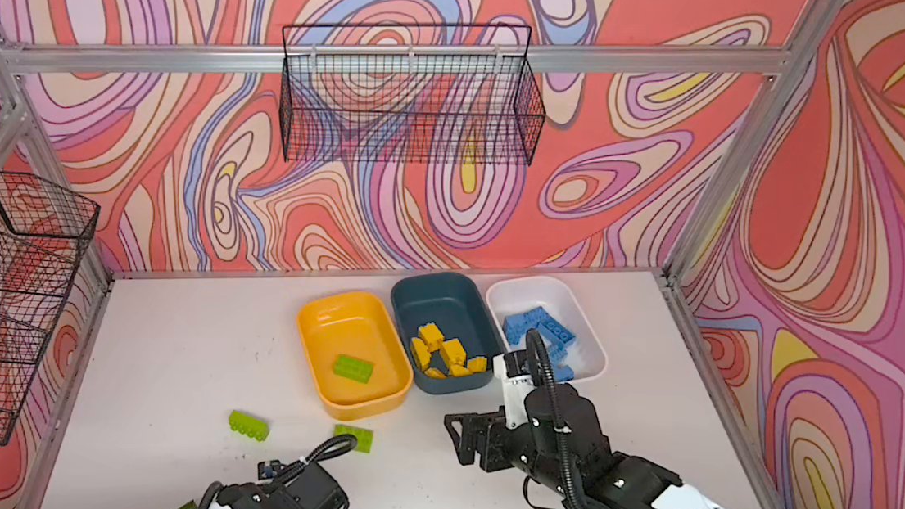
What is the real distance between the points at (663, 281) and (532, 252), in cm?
28.9
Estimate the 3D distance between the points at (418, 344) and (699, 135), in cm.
61.9
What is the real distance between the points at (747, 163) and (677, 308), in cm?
30.7
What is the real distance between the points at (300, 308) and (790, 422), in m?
0.83
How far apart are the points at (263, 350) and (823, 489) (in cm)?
91.4
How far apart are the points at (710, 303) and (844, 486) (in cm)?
43.6
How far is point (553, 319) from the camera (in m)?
1.14
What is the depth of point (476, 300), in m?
1.12
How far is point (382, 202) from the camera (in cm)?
117.5
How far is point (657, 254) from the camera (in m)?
1.28
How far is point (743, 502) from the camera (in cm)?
93.6
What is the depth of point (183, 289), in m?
1.28
